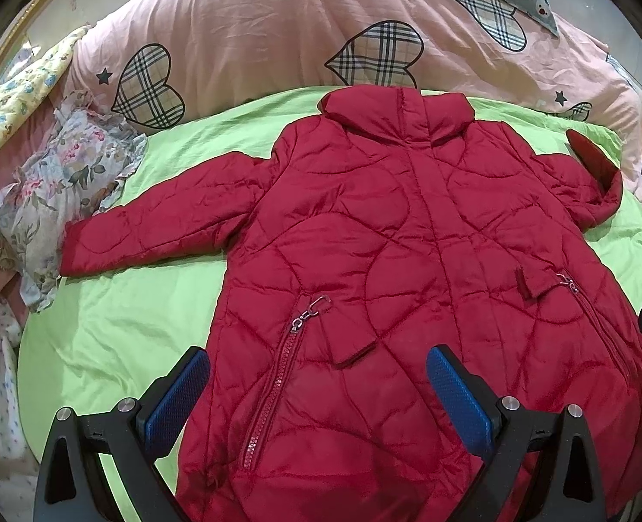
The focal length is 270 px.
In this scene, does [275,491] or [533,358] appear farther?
[533,358]

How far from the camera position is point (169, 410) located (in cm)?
6.9

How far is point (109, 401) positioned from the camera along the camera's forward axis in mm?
262

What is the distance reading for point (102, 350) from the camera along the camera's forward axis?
30.2 centimetres

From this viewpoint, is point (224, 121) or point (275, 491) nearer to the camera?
point (275, 491)

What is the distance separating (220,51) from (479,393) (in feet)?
1.81

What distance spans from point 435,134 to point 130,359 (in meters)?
0.60

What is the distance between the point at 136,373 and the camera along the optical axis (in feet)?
0.94

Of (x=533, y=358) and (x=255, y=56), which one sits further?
(x=255, y=56)

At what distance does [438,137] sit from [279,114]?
0.31m

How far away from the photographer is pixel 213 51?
13.51 inches

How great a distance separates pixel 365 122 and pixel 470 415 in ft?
1.42

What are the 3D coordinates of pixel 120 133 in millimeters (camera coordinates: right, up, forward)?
(-474, 304, 453)

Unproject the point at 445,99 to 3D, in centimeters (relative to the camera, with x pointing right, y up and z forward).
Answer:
(23.2, 29.7, 39.2)

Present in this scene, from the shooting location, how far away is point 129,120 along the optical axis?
1.478ft

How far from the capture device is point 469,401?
0.07m

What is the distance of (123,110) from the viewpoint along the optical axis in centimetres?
41.7

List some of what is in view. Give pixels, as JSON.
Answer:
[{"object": "crumpled floral cloth", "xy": [55, 187]}, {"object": "red quilted coat", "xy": [405, 278]}, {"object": "lime-green sheet", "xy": [99, 321]}]
